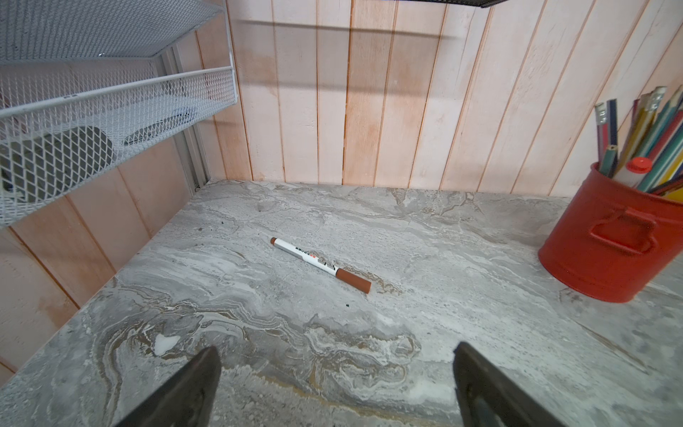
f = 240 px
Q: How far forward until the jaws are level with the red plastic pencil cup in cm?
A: That'd be 13.4 centimetres.
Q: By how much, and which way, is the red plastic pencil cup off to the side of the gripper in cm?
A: About 27.0 centimetres right, I think.
